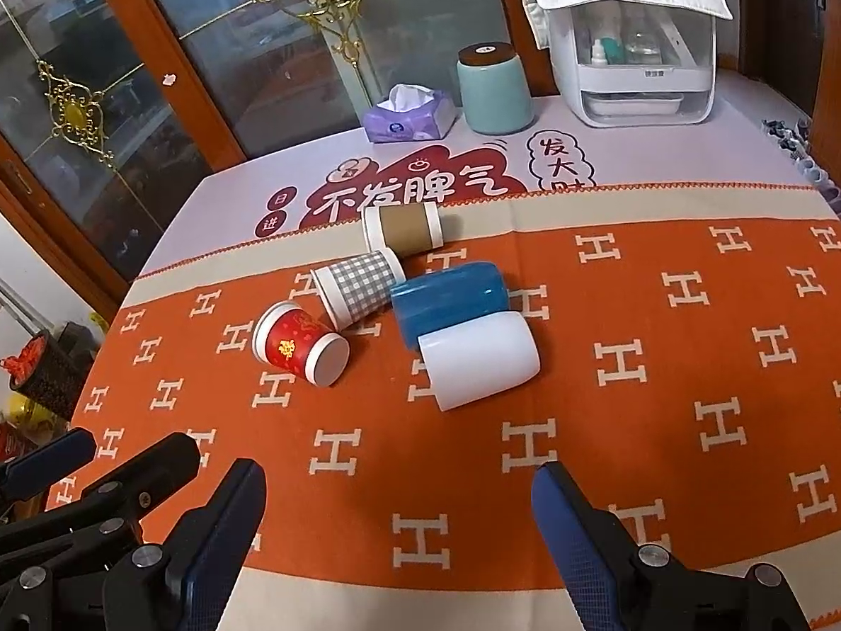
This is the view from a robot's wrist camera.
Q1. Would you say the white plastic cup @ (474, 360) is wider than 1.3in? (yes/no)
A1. yes

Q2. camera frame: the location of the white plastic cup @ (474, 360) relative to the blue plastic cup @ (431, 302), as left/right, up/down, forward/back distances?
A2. right 1.3in, down 2.0in and back 1.4in

